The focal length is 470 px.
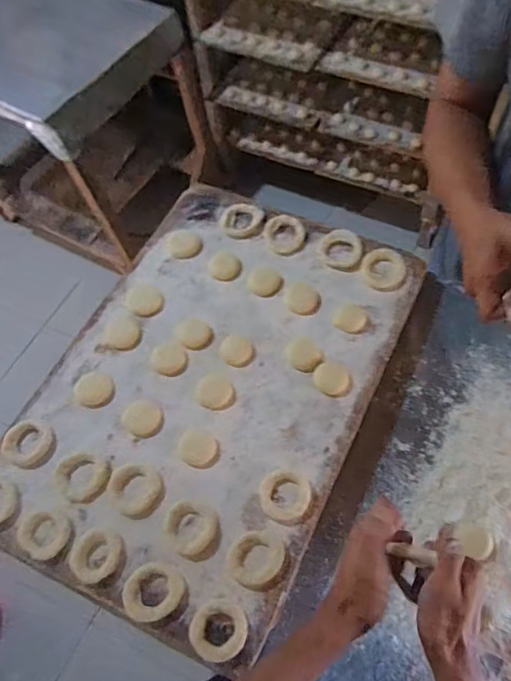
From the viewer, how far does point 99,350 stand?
692mm

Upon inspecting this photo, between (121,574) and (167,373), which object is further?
(167,373)

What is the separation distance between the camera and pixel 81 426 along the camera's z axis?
632 mm

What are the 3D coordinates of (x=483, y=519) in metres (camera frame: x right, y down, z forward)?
(0.273, 0.216, 0.517)

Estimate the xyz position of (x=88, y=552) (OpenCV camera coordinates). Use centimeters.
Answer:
(-19.5, 25.2, 54.6)

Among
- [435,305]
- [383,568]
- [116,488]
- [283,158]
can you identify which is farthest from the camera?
[283,158]

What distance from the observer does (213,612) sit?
494 mm

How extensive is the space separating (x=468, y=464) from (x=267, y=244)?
1.428ft

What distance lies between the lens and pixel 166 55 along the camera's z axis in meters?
1.658

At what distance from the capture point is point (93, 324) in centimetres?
72.1

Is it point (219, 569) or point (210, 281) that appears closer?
point (219, 569)

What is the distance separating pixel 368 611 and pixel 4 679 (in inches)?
58.41

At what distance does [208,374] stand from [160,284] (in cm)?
16.9

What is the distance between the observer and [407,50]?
1.535 meters

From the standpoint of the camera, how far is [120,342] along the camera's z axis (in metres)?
0.694

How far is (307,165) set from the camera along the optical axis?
6.337 feet

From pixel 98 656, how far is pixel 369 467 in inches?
49.18

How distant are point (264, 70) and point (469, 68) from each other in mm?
1425

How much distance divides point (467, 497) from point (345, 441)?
165 millimetres

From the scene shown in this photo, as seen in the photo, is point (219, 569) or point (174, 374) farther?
point (174, 374)

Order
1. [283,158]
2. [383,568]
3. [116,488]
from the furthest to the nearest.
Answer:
[283,158], [116,488], [383,568]

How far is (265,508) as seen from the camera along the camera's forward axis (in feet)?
1.762

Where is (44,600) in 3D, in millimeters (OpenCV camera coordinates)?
(-657, 821, 1447)
